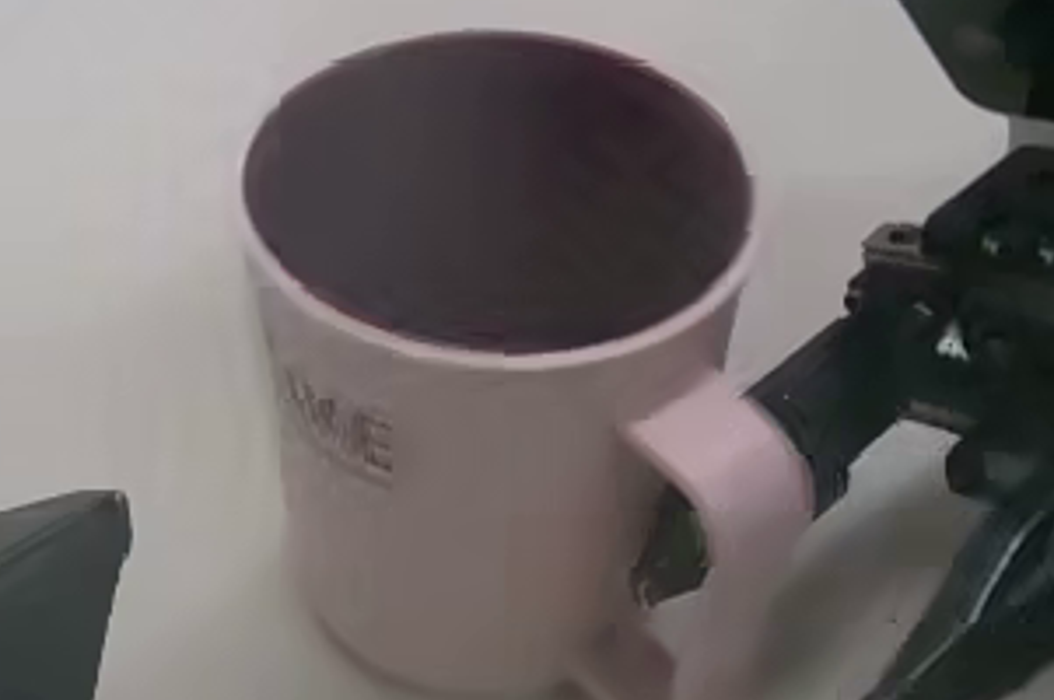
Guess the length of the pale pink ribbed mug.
120 mm

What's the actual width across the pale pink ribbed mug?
73 mm

